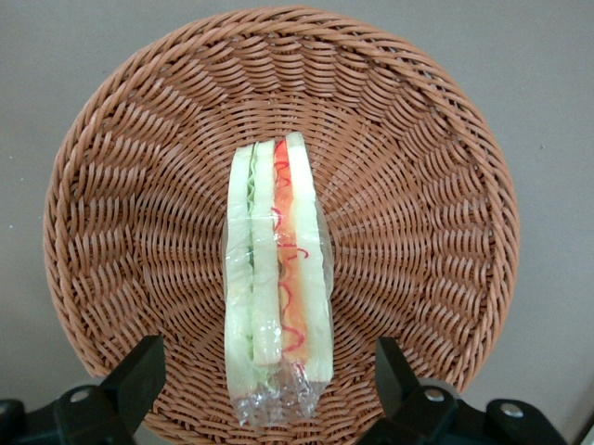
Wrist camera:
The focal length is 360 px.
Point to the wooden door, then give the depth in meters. No wooden door in this image.
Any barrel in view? No.
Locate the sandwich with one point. [277, 286]
